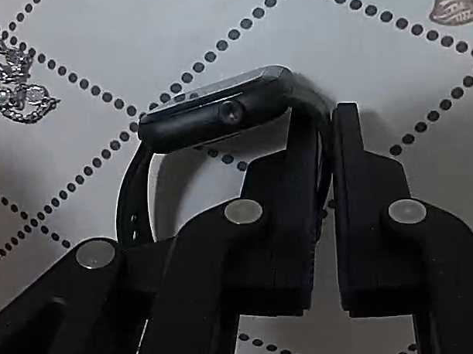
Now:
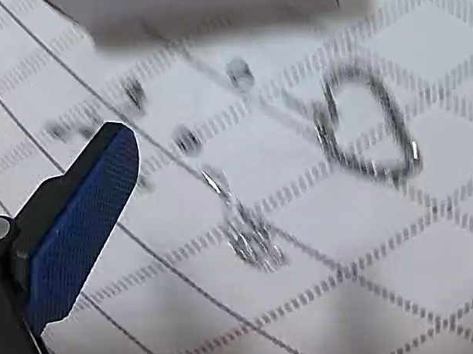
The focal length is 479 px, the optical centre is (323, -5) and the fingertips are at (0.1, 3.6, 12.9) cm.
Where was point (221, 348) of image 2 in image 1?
[6, 263]
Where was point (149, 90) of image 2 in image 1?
out of view
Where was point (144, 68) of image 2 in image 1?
out of view
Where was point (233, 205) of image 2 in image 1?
out of view
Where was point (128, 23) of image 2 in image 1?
out of view
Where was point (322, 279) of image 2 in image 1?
[110, 133]
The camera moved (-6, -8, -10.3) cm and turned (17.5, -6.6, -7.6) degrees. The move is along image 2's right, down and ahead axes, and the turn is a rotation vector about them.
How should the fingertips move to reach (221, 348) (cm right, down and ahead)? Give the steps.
In image 1: (6, 263)
Lens distortion: too large to triangulate
Estimated depth ≈ 21.2 cm
Right of the camera ≈ -5.8 cm
Down from the camera ≈ 20.0 cm
From the fingertips = (right, down, depth) - fingertips = (-5.8, 20.0, 21.2) - (0.1, 3.6, 12.9) = (-5.9, 16.4, 8.3) cm
Would the fingertips close on that exact spot? no
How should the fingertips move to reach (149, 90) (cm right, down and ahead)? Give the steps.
In image 1: out of view, so can't triangulate
Estimated depth ≈ 28.8 cm
Right of the camera ≈ -11.1 cm
Down from the camera ≈ 6.0 cm
From the fingertips = (right, down, depth) - fingertips = (-11.1, 6.0, 28.8) - (0.1, 3.6, 12.9) = (-11.2, 2.4, 15.9) cm
Would the fingertips close on that exact spot? no
